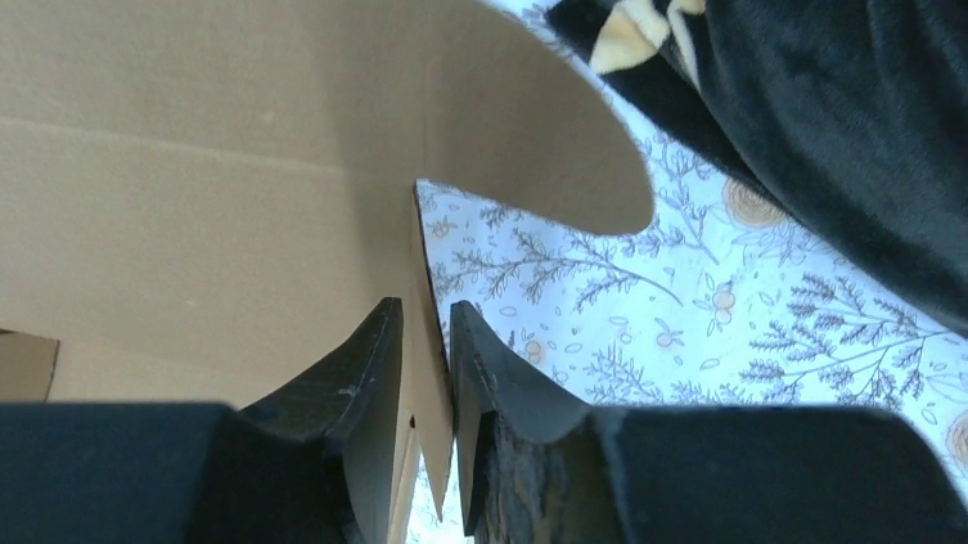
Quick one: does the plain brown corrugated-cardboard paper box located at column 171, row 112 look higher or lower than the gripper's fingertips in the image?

Higher

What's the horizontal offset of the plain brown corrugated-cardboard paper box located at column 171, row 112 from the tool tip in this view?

Left: 63 millimeters

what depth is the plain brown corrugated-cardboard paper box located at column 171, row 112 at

137 millimeters

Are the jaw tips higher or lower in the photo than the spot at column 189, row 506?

Higher

